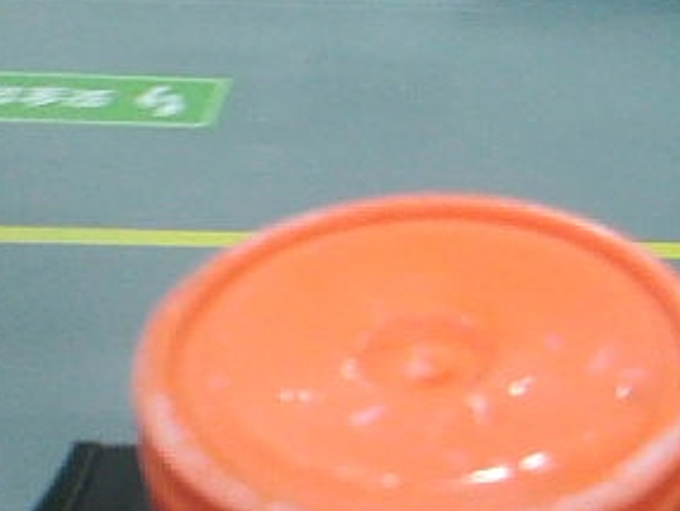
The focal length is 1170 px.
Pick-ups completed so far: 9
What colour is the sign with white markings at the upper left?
The sign is green.
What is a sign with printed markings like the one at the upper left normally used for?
Giving information or directions.
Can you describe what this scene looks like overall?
A round, shiny object with a raised rim fills much of the lower part of the view, with a dark item partly visible beside it at the bottom left. Behind it is a plain, flat grey surface crossed by a stripe, with a marked sign at the upper left. The image is a little blurry.
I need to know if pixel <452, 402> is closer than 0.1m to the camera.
Yes.
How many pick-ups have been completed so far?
So far, 9 pick-ups have been completed.
